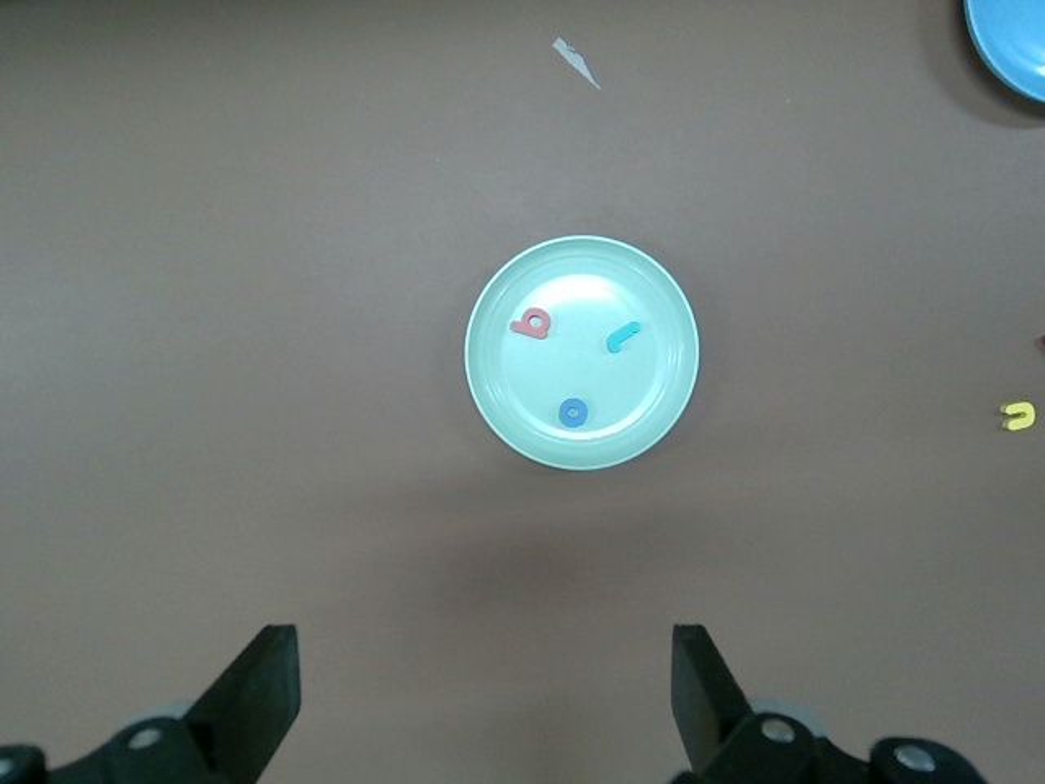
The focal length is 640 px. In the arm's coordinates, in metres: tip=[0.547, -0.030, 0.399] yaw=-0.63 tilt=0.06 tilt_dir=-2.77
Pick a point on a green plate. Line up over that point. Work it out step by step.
Green plate: at (582, 342)
Spot straight below the gripper: (532, 405)
Offset right in the picture: about 0.044 m
Offset up in the picture: about 0.055 m
Picture right, in the arm's axes = (cos(yaw), sin(yaw)) = (cos(-0.63), sin(-0.63)) = (0.808, -0.589)
Picture up, in the arm's axes = (-sin(yaw), cos(yaw)) = (0.589, 0.808)
Move = offset right * picture right + offset up * picture up = 0.044 * (0.808, -0.589) + 0.055 * (0.589, 0.808) = (0.068, 0.019) m
New position = tip + move = (0.547, -0.030) + (0.068, 0.019) = (0.615, -0.011) m
Length of the move = sqrt(0.068^2 + 0.019^2) = 0.071 m
Lined up before moving (within 0.02 m)? 0.071 >= 0.02, so no
